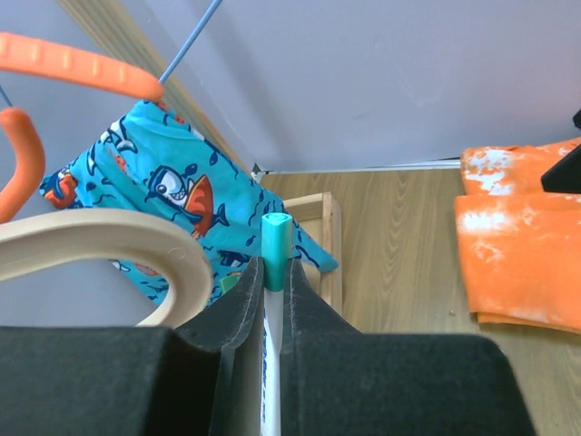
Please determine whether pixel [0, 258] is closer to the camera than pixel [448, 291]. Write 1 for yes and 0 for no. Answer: 1
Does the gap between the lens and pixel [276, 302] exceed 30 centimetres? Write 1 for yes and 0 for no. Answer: 0
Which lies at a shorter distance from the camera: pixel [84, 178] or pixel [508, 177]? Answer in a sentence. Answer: Pixel [84, 178] is closest.
